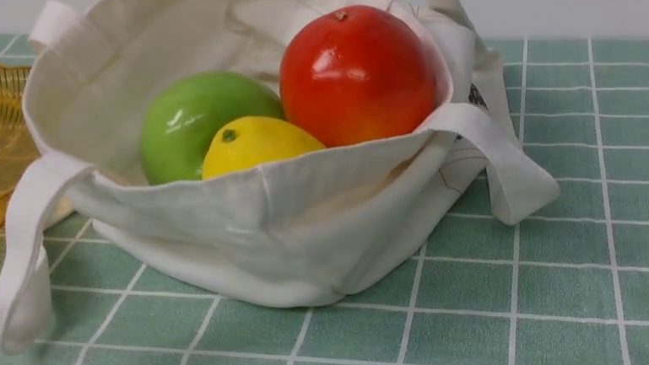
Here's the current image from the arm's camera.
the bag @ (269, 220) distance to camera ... 29 cm
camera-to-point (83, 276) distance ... 36 cm
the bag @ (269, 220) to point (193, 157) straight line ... 7 cm
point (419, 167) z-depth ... 31 cm
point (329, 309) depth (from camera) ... 33 cm
